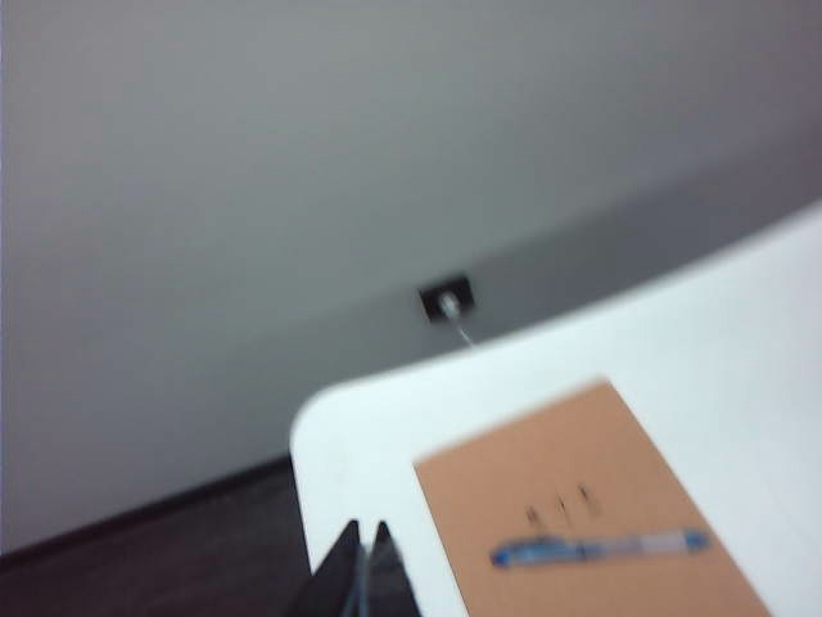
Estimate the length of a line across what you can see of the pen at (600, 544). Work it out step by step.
True span ~ 15.1 cm
Edges: (490, 554), (707, 536)
Span in pixels = sqrt((707 - 490)**2 + (554 - 536)**2) = 218 px
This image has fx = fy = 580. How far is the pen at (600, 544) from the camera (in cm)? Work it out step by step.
Depth = focal length * true span / span in pixels = 580 * 15.1 / 218 = 40.2 cm
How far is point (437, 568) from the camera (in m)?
0.436
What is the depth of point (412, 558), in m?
0.444
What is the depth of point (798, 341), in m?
0.485
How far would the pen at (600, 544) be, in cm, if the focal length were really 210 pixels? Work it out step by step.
Depth = focal length * true span / span in pixels = 210 * 15.1 / 218 = 14.5 cm
